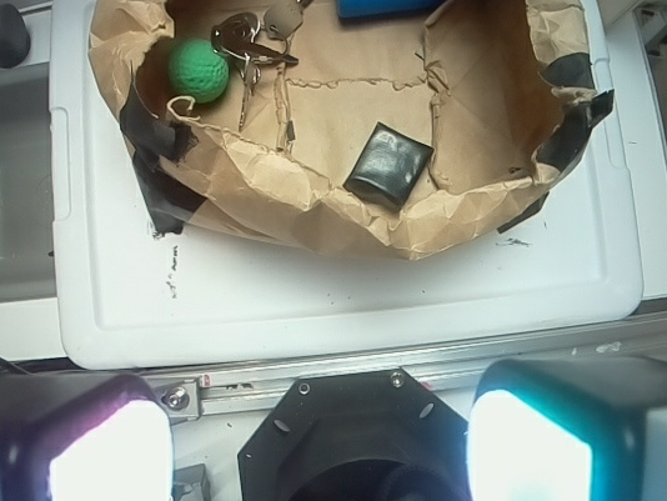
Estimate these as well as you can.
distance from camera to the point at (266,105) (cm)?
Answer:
Around 29.4 centimeters.
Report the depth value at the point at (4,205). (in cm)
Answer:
Around 30.9 centimeters.
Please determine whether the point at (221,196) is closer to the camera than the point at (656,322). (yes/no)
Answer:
Yes.
